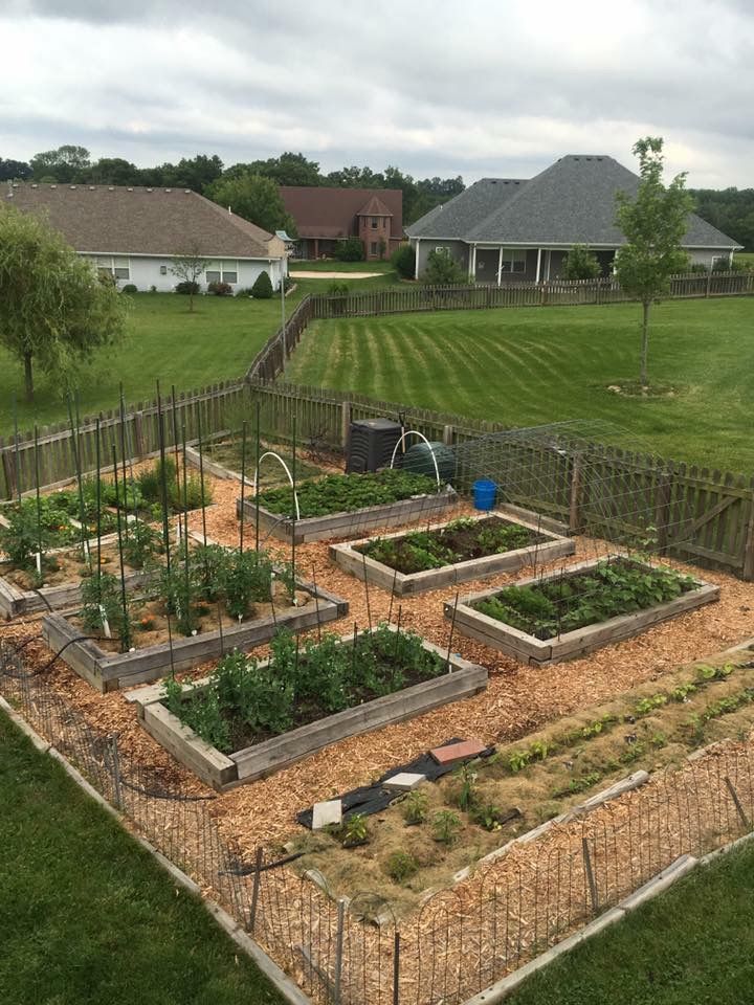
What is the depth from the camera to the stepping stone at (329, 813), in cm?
587.5
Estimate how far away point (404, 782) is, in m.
6.246
